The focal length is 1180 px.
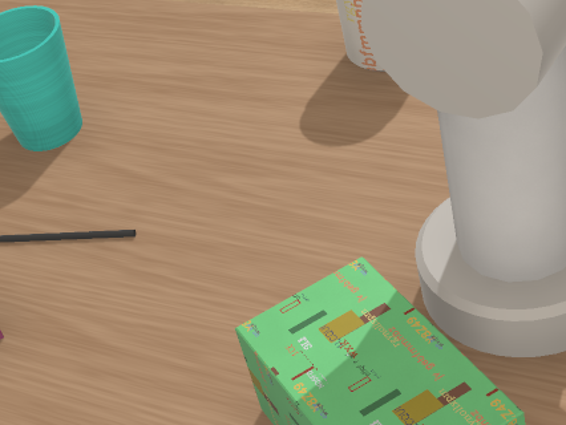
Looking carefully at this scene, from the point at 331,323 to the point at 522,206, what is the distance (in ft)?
0.350

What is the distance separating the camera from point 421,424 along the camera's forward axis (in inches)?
20.12

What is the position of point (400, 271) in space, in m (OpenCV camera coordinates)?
(0.066, 0.033, 0.672)

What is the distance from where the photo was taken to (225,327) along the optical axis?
26.25 inches

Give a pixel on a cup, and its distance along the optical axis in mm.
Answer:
(29, 76), 782 mm

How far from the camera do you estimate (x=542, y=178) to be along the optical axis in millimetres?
559

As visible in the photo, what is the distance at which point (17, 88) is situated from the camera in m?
0.786

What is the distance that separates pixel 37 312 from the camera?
70.7 centimetres

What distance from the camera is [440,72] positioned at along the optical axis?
1.678ft

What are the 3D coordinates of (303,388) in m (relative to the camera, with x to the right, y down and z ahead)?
(0.009, 0.080, 0.538)

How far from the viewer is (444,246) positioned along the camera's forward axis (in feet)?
2.067

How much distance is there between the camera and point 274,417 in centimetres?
59.6
